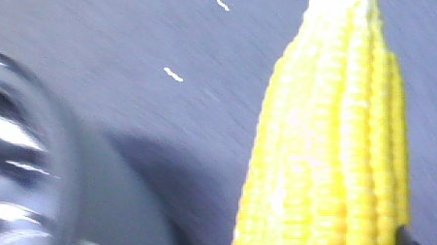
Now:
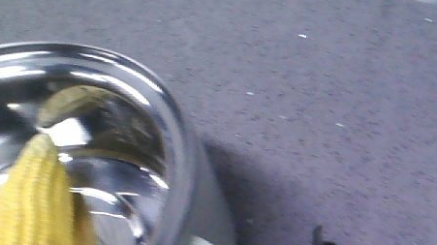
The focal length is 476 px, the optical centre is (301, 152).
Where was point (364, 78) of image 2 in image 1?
hidden
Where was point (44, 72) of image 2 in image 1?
out of view
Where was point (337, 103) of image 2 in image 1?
hidden
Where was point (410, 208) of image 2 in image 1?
hidden
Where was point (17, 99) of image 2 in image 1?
out of view
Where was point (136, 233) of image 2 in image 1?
out of view
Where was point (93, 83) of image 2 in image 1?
out of view
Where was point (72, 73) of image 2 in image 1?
out of view
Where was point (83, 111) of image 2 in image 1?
out of view
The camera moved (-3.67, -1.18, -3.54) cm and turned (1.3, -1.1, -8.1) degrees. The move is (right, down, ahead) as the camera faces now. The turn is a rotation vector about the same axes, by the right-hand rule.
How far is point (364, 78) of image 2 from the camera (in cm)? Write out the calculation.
In image 1: hidden, so can't triangulate
Depth ≈ 46.5 cm
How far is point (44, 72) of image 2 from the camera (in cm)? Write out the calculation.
In image 1: out of view, so can't triangulate
Depth ≈ 30.7 cm
